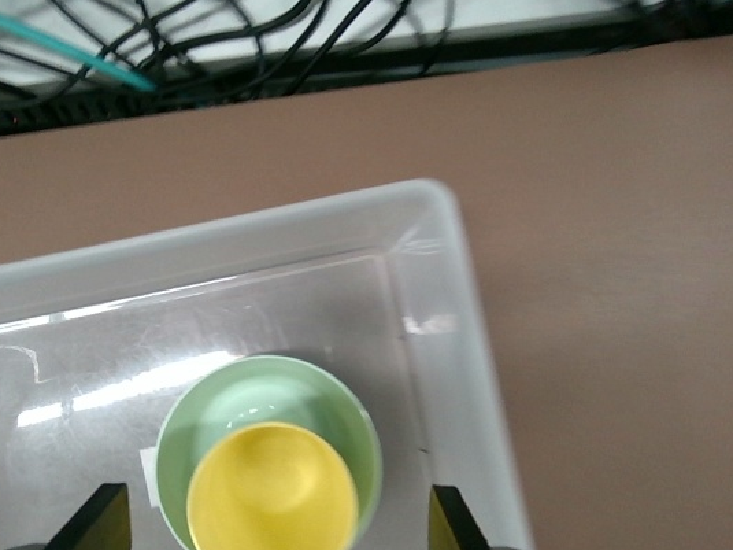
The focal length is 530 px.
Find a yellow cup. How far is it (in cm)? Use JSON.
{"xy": [273, 494], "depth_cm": 29.7}
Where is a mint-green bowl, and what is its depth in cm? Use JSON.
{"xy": [258, 388], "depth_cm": 31.6}
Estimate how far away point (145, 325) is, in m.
0.326
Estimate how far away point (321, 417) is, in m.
0.317
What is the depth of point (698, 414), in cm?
34.4
